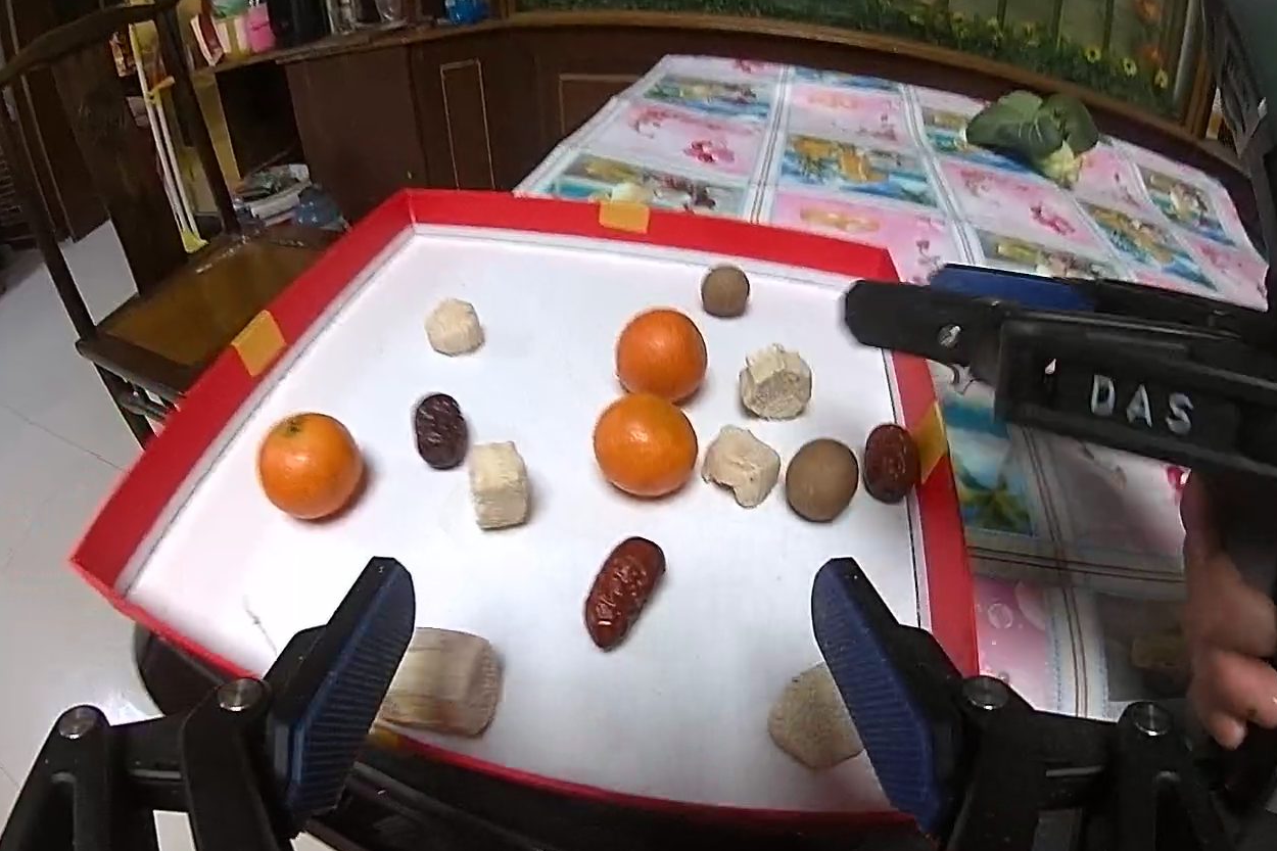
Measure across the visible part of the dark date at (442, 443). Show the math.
Actual size ~ 2.6 cm
Edges: (435, 394), (447, 470)
Size in pixels = sqrt((447 - 435)**2 + (470 - 394)**2) = 77 px
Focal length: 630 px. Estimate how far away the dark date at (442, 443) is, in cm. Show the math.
Depth = focal length * actual size / size in pixels = 630 * 2.6 / 77 = 21.3 cm
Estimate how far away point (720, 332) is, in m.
0.271
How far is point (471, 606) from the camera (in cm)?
17.0
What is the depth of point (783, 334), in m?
0.271
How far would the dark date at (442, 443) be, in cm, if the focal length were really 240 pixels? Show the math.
Depth = focal length * actual size / size in pixels = 240 * 2.6 / 77 = 8.1 cm
